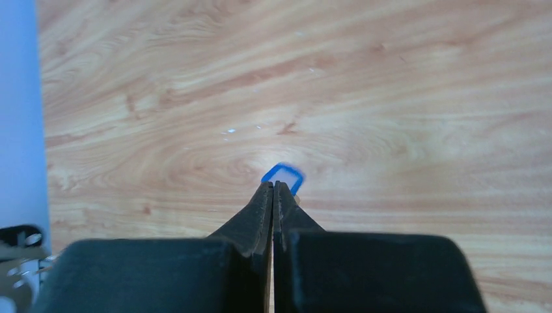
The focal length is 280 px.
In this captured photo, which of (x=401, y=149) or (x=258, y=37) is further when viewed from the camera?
(x=258, y=37)

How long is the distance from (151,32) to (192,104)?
0.14 m

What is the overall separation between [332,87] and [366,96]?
0.03 meters

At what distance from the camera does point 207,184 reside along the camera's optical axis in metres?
0.35

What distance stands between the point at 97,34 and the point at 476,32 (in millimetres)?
541

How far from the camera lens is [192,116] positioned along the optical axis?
14.12 inches

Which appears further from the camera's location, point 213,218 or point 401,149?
point 213,218

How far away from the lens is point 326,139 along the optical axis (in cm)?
26.5

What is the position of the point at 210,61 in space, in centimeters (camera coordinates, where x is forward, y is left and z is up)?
(34.1, 7.7, 11.4)

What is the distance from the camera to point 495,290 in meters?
0.20

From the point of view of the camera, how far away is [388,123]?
23.6 centimetres

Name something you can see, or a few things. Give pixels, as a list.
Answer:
- blue tag [285,176]

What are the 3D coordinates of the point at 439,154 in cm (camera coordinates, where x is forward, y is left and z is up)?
(21.7, -13.0, 0.1)

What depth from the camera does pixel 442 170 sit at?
0.709ft

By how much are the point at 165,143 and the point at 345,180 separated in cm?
25.6

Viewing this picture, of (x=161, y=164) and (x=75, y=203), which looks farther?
(x=75, y=203)

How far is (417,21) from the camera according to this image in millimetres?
223

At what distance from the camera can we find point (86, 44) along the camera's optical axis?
499 millimetres
